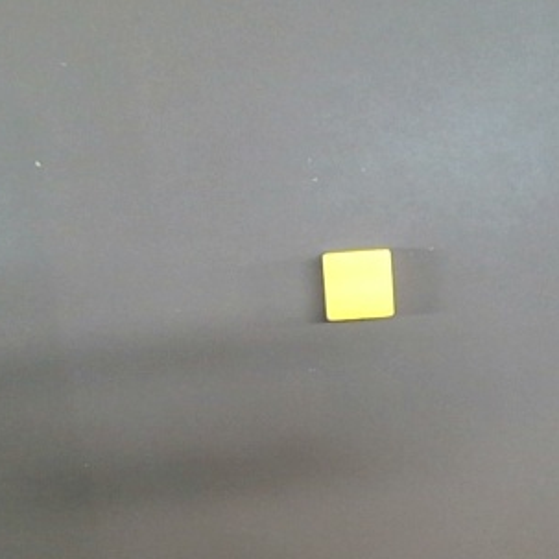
Operator: Determine whether the block is wider than 4 in. (Y/N)
Robot: N
Operator: Camera-to-block range?
Robot: ~20.7 in
